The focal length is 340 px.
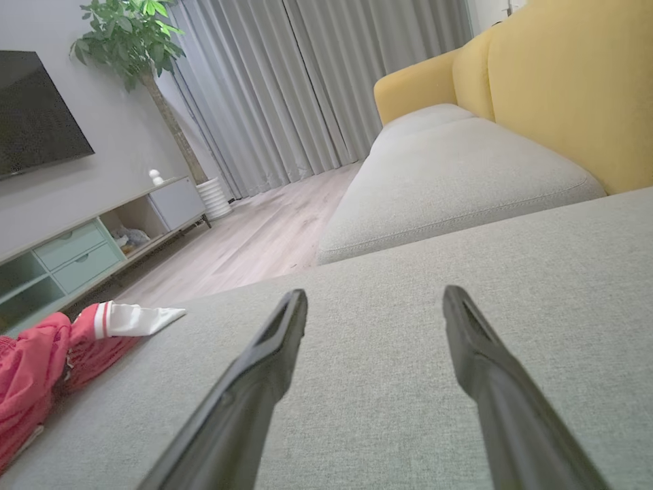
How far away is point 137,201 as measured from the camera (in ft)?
9.102

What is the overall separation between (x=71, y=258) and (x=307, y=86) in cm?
262.9

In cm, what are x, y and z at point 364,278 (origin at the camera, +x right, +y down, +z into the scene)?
(4.5, 4.0, 39.3)

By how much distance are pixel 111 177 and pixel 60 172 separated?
382 millimetres

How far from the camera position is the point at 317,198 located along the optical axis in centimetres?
280.1

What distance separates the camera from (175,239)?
3371 millimetres

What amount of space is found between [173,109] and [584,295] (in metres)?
4.094

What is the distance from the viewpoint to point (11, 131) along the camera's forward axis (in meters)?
2.259

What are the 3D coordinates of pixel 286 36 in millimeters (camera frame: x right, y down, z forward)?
(-376, -2035, 3504)

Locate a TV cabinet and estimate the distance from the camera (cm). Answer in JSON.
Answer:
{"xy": [71, 252], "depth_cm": 210.9}

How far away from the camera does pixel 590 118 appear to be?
1.874ft

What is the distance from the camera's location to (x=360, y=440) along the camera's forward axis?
20.4cm

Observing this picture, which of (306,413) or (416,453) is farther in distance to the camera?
(306,413)

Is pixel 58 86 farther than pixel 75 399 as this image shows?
Yes

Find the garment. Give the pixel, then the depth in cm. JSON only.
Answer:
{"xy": [9, 388], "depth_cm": 35.8}

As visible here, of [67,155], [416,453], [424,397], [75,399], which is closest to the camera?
[416,453]

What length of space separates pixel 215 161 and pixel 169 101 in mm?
729

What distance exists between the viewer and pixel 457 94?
241.2 centimetres

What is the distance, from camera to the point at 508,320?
23.7 cm
